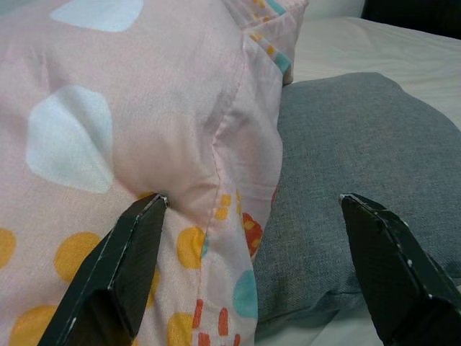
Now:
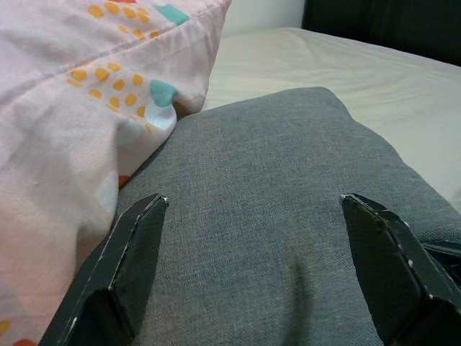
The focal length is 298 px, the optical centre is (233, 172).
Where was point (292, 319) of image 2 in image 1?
hidden
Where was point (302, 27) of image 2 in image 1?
[362, 16]
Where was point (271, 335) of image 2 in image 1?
hidden
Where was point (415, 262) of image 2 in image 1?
on the gripper
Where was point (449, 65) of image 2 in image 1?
out of view
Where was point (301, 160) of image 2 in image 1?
[395, 131]
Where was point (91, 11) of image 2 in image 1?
out of view
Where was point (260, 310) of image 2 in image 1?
hidden
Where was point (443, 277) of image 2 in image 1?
on the gripper
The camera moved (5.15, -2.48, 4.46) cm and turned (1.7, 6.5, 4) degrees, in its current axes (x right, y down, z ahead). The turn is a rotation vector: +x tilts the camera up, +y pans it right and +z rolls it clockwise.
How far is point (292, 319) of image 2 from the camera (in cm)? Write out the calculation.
Same point in image 1: hidden, so can't triangulate
Depth by eye ≈ 14.3 cm
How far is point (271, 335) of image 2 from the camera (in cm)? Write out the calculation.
Same point in image 1: hidden, so can't triangulate
Depth by eye ≈ 13.9 cm
